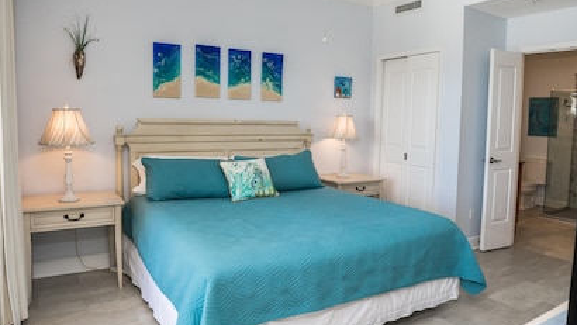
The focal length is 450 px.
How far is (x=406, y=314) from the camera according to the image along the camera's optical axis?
282 centimetres

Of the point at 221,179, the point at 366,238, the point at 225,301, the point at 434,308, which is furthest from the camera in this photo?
the point at 221,179

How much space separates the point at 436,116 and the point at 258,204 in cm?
230

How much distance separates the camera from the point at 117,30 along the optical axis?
3855mm

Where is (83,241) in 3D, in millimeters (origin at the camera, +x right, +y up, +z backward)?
(-1739, -672, -3826)

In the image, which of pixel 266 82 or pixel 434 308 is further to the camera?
pixel 266 82

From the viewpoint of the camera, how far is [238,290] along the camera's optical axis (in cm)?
215

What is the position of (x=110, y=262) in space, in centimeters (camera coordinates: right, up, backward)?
(-156, -88, -393)

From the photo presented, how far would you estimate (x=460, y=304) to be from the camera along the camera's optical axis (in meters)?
3.23

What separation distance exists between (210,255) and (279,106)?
2717 millimetres

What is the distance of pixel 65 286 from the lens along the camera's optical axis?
3.49m

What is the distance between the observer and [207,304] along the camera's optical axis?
204cm

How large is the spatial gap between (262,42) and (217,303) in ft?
10.2

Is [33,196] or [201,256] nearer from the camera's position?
[201,256]

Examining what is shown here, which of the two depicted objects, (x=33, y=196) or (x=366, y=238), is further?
(x=33, y=196)

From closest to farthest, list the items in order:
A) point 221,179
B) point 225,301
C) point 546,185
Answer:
point 225,301 → point 221,179 → point 546,185

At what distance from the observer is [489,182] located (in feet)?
14.9

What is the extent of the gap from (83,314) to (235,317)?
1.45 meters

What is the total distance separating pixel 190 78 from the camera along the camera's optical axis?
4201mm

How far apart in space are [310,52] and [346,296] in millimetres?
3094

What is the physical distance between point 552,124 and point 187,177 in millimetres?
5715

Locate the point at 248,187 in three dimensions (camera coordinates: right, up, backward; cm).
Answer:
(-33, -21, -368)

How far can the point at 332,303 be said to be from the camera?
7.97 feet
